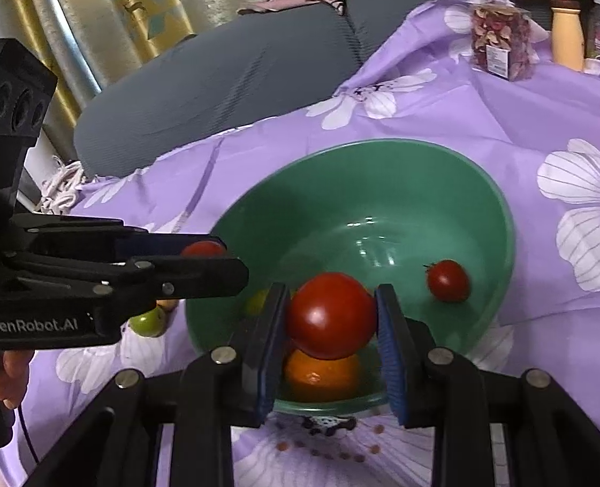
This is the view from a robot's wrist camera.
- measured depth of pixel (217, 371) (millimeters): 77
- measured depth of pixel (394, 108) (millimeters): 410
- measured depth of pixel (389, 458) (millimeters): 154
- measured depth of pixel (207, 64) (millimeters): 583
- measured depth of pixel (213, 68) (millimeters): 582
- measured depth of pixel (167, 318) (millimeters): 310
